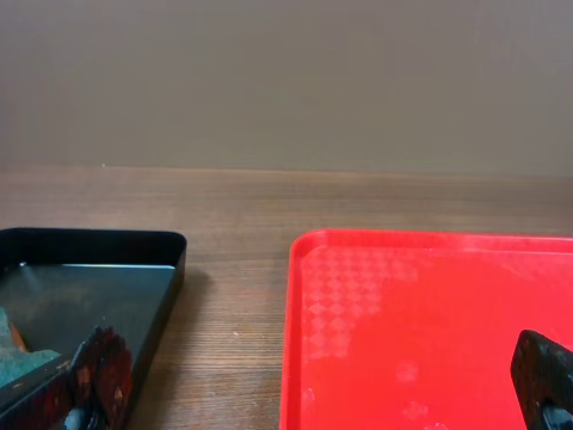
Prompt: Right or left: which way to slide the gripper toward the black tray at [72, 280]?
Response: Left

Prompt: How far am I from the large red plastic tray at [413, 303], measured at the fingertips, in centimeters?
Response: Approx. 28 centimeters

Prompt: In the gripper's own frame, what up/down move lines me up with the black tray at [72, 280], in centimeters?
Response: 14 centimeters down

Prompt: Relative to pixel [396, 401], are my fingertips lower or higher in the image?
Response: Higher

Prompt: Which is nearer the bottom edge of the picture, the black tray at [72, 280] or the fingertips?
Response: The fingertips

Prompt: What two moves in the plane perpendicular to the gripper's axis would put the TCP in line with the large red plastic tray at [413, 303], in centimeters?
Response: 9 centimeters right / 16 centimeters down

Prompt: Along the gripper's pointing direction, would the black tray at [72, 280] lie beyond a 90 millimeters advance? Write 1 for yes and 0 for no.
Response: 1

